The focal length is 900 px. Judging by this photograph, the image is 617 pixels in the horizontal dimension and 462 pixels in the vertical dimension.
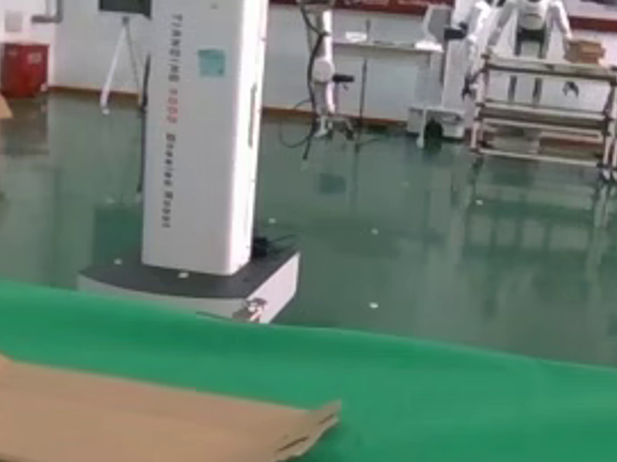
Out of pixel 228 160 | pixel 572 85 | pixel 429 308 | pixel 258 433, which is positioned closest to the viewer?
pixel 258 433

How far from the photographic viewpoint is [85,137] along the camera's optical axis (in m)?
5.99

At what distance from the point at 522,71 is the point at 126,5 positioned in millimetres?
2938

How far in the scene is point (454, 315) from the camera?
10.659 ft

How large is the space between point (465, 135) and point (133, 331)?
579.3cm

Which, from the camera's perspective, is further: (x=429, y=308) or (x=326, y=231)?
(x=326, y=231)

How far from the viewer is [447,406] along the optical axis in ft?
2.18

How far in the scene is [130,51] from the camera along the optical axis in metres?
6.93

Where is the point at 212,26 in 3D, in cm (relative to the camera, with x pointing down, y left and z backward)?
(-56.6, 26.3, -251.6)

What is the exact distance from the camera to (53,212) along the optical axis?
14.037 ft

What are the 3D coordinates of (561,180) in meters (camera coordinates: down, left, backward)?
(-0.319, -1.625, -5.687)

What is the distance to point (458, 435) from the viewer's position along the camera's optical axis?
2.023ft

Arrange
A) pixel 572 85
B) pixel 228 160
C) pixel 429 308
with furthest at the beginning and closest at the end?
1. pixel 572 85
2. pixel 429 308
3. pixel 228 160

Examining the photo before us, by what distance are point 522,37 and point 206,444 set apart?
6.01m

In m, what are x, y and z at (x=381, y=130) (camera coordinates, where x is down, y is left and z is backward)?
(-0.738, -0.546, -6.654)

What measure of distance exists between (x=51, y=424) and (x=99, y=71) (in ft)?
22.59

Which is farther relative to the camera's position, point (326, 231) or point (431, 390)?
point (326, 231)

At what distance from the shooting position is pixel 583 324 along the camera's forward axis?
325.7cm

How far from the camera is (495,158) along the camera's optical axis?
6.17 metres

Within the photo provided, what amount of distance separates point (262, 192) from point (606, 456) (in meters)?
4.34

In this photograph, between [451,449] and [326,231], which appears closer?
[451,449]

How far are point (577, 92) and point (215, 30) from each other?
412.7cm

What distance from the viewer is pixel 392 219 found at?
4.50 meters
